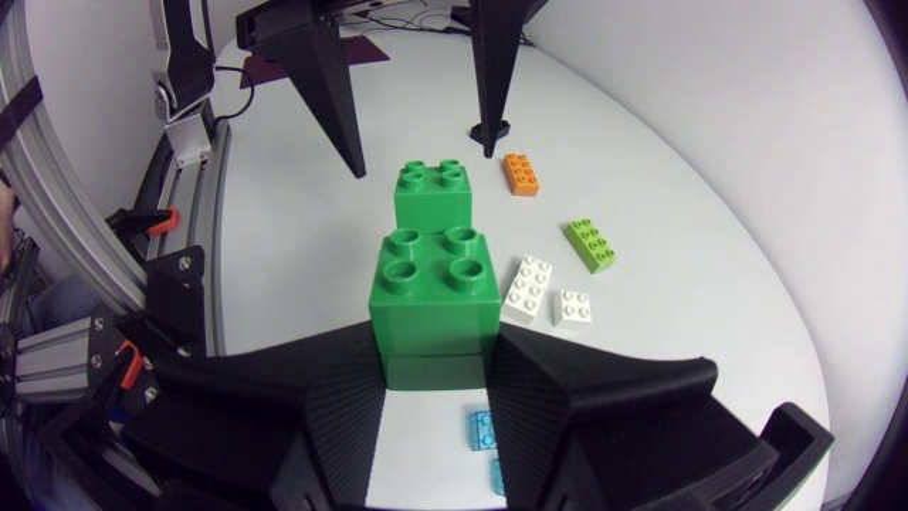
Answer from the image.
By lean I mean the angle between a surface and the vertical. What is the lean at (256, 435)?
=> 49 degrees.
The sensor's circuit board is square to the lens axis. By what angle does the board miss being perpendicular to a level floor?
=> 53 degrees.
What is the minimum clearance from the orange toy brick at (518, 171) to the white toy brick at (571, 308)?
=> 0.147 meters.
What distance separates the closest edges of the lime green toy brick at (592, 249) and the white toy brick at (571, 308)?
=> 0.048 meters.
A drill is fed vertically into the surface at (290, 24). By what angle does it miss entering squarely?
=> 42 degrees.
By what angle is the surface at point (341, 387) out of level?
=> 82 degrees.
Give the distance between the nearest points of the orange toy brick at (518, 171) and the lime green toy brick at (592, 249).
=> 0.063 meters.
